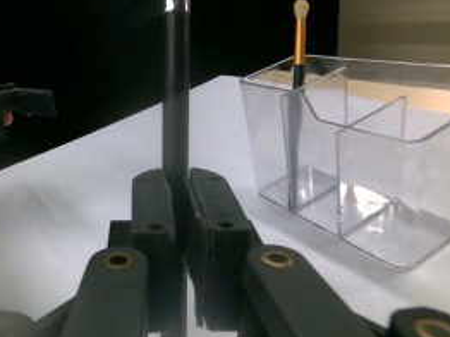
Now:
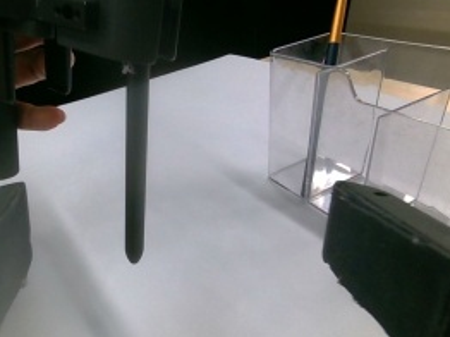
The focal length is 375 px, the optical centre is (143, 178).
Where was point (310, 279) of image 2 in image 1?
hidden
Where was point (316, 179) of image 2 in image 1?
[302, 191]
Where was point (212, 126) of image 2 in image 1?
[205, 149]
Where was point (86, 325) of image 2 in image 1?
out of view
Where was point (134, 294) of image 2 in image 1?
hidden
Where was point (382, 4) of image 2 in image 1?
[371, 3]
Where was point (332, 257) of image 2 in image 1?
on the gripper
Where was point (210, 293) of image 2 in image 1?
hidden
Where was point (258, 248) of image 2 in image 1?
hidden
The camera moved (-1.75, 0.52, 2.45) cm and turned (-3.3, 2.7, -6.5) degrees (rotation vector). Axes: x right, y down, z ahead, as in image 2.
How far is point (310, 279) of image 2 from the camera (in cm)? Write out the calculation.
In image 1: hidden, so can't triangulate
Depth by eye ≈ 21.1 cm
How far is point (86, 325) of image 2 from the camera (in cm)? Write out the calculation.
In image 1: out of view, so can't triangulate
Depth by eye ≈ 20.8 cm
